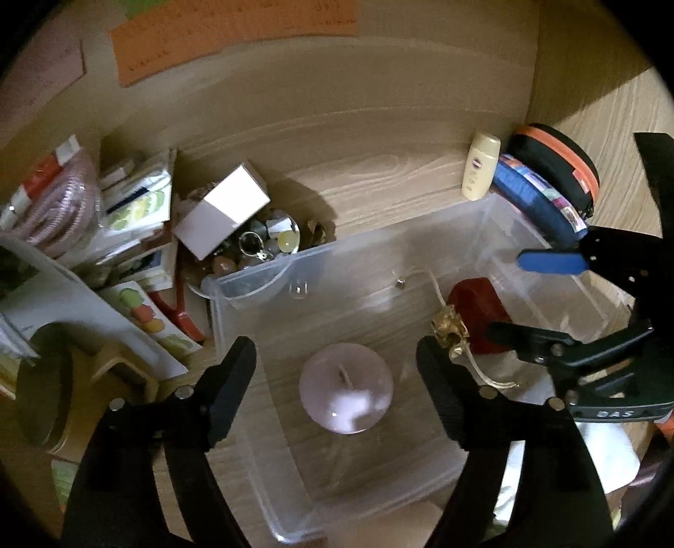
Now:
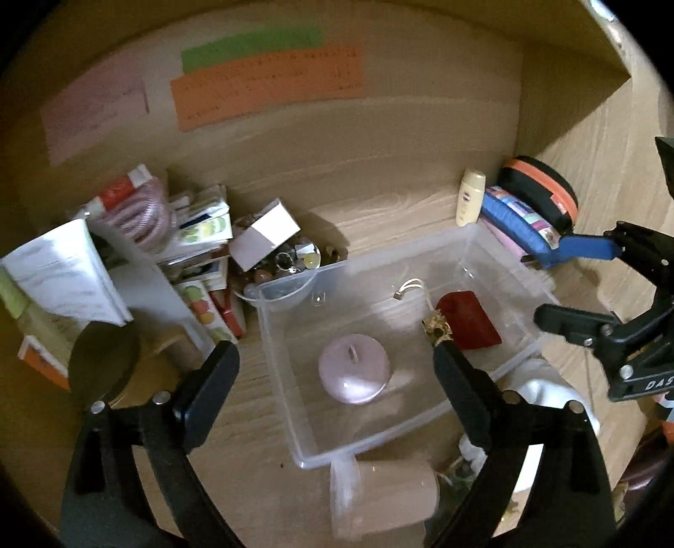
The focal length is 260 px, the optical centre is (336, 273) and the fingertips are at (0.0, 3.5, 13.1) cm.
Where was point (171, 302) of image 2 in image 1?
[103, 311]
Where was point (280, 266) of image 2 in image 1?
[245, 251]
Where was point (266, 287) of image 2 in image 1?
[227, 281]
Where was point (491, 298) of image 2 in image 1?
[510, 287]
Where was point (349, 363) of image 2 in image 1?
[340, 387]
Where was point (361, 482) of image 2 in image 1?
out of view
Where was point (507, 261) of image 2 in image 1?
[527, 242]
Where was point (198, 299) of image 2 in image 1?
[138, 305]
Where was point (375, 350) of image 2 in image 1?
[374, 366]
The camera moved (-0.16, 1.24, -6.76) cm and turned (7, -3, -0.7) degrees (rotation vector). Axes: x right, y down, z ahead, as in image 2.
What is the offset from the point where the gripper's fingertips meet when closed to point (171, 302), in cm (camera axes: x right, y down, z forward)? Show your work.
Same point in image 1: (103, 311)
Lens distortion: too large to triangulate
Depth by eye: about 18.0 cm
Right of the camera: about -13.5 cm
Down from the camera: about 2.3 cm
Offset = (right, down, depth) - fingertips = (-13.5, 2.3, 18.0) - (0.0, 3.5, 13.1) = (-13.5, -1.2, 4.9) cm
Would the fingertips close on that exact spot? no
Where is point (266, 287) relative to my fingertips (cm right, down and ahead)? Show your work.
Same point in image 1: (227, 281)
Lens distortion: too large to triangulate
Depth by eye: about 23.1 cm
Right of the camera: about -6.4 cm
Down from the camera: about 1.3 cm
Offset = (right, down, depth) - fingertips = (-6.4, 1.3, 23.1) - (0.0, 3.5, 13.1) = (-6.4, -2.2, 10.0) cm
Would the fingertips close on that exact spot? no
